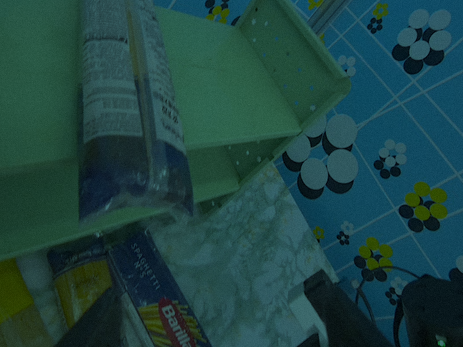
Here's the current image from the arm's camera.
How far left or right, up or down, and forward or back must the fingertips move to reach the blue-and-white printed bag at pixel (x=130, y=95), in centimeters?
6.4 to the left / 1.7 up / 13.9 forward

